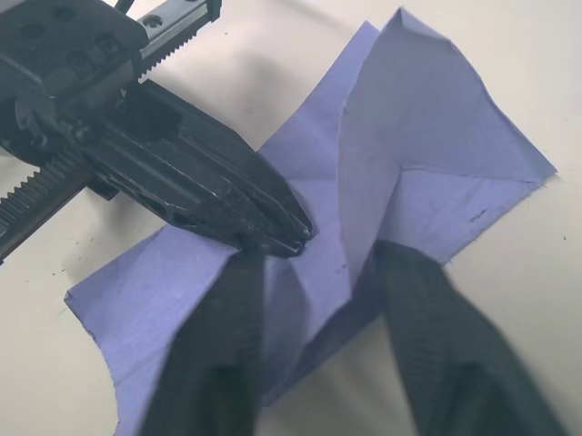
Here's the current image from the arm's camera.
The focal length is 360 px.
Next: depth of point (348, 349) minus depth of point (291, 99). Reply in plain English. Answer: Just about -2.1 in.
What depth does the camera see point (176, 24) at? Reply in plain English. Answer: Roughly 4.3 in.
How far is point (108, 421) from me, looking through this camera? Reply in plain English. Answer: Point (108, 421) sits about 4.4 in away.
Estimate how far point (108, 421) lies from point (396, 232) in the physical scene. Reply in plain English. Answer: Best guess: 4.2 in.
